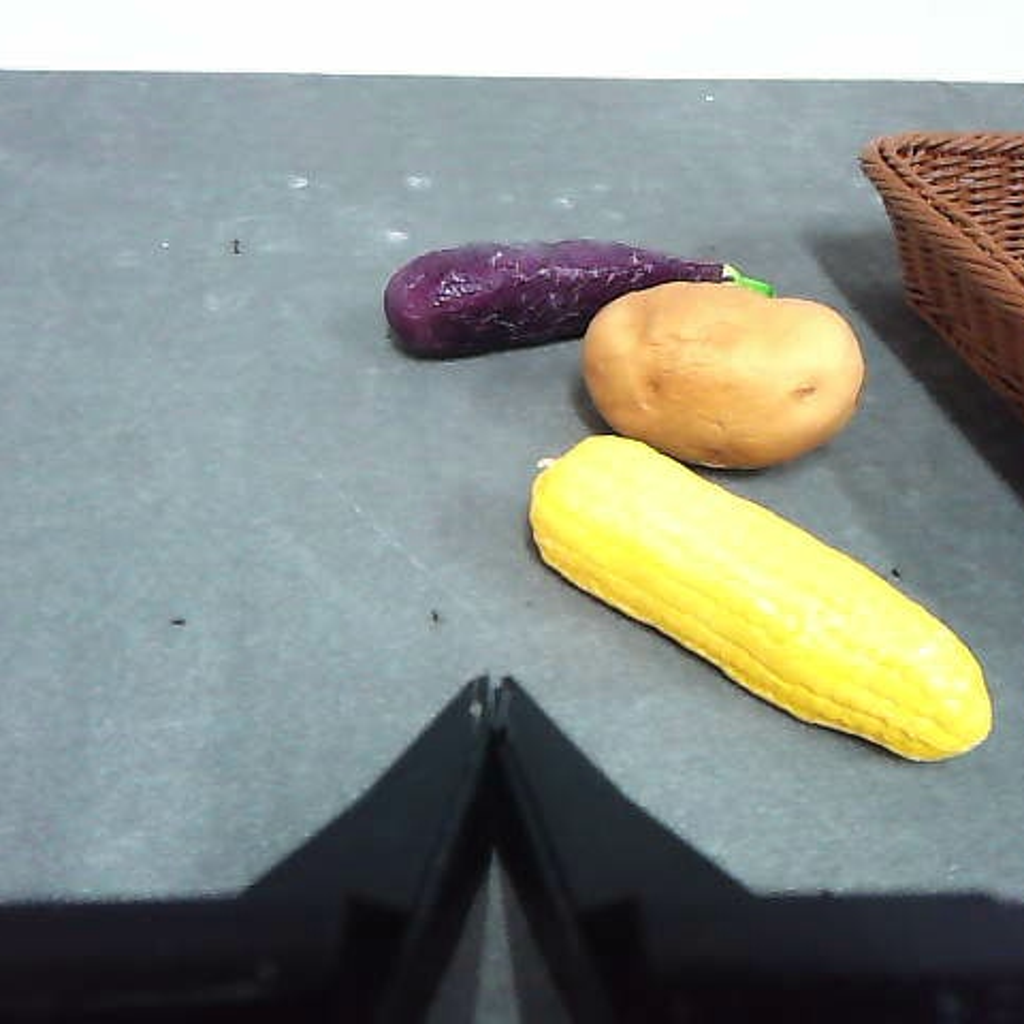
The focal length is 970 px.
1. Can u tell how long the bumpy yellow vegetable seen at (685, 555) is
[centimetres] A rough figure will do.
13 centimetres.
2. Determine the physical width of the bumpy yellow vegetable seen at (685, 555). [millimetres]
43 millimetres.
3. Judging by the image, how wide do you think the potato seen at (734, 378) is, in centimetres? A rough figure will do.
6 centimetres.
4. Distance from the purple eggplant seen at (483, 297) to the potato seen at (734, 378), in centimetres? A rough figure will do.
11 centimetres.
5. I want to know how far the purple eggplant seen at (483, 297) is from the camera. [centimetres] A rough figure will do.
37 centimetres.
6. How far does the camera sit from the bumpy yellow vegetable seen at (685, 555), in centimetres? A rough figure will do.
25 centimetres.
